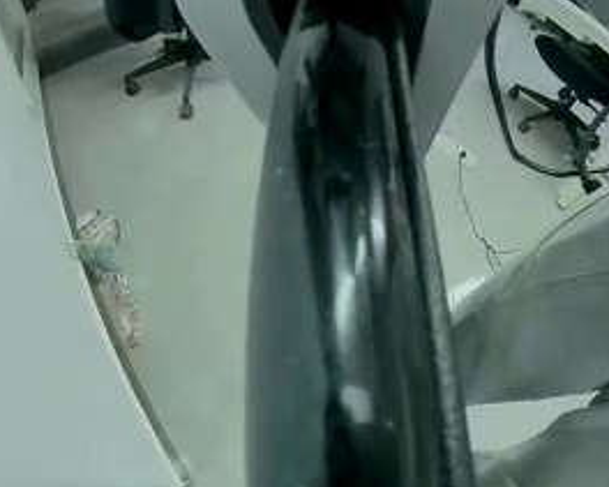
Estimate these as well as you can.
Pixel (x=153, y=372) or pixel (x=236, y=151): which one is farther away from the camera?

pixel (x=236, y=151)

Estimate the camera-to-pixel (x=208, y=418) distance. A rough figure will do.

roughly 88 cm

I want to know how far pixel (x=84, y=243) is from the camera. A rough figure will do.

roughly 101 cm

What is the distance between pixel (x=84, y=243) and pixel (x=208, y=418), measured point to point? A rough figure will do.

roughly 62 cm

